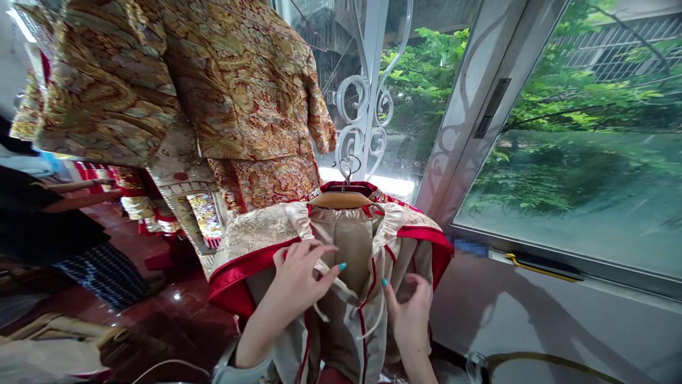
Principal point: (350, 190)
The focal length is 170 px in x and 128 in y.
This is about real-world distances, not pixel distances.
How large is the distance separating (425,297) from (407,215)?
0.627 feet

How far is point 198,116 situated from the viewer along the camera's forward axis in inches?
14.69

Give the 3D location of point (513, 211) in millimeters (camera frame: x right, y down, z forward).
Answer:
(551, 96, 578)

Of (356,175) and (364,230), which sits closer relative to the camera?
(364,230)

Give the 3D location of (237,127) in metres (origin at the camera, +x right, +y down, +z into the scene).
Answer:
(-0.273, -0.200, 0.412)

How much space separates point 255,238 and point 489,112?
2.278ft

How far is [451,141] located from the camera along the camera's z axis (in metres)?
0.540

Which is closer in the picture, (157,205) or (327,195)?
(327,195)

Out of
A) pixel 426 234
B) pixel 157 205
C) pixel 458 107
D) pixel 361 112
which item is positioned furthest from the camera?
pixel 157 205

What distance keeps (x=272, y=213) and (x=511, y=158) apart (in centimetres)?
266.2

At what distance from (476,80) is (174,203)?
39.48 inches

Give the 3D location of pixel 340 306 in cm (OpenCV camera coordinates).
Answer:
(-2.6, 41.5, 46.0)

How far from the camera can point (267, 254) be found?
301 mm

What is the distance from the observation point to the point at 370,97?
12.85 inches

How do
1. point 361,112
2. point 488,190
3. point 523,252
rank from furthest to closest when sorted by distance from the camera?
point 488,190 > point 523,252 > point 361,112

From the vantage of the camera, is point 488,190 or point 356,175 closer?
point 356,175

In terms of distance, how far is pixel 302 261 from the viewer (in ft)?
0.783

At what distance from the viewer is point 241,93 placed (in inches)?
15.63

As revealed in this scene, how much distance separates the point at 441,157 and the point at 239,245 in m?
0.635

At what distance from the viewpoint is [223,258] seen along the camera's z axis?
277 mm

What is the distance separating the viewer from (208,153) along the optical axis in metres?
0.405

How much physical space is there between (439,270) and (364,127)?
1.657 ft

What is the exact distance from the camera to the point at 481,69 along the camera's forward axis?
0.426 meters
